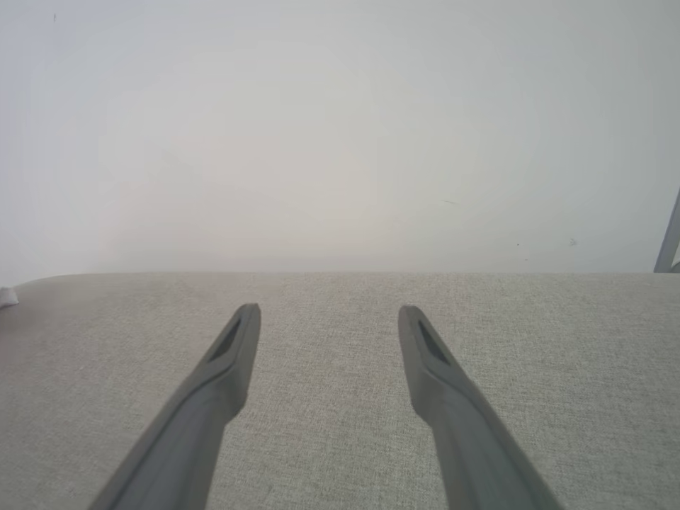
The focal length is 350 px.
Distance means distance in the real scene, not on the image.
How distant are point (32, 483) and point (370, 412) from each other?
0.219 metres

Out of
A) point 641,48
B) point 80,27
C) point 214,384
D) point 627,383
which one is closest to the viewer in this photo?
point 214,384

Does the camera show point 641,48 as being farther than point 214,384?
Yes

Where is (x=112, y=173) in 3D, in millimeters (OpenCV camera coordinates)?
(-377, -134, 557)

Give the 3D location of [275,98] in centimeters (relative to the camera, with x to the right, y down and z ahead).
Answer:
(-8.5, -20.2, 44.8)

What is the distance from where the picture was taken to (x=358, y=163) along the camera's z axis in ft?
1.539

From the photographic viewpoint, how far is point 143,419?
23.8cm

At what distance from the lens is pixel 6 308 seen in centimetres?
45.5

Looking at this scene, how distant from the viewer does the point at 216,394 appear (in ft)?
0.253

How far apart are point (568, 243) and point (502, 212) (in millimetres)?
93

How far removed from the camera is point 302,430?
0.213m

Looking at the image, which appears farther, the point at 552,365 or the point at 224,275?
the point at 224,275

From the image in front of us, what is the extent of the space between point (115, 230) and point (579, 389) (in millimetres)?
689

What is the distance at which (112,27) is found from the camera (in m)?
0.437

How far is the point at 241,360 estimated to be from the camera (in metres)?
0.086

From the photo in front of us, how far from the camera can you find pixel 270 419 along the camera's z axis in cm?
22.3

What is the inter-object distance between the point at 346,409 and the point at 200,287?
258 mm

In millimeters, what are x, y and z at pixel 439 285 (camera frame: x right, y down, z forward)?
(92, 29, 333)

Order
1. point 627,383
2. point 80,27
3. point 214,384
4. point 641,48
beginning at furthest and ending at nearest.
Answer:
point 80,27
point 641,48
point 627,383
point 214,384

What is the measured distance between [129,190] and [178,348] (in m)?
0.384

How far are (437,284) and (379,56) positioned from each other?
0.269m

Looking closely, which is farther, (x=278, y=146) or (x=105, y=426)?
(x=278, y=146)

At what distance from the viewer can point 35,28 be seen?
455 millimetres
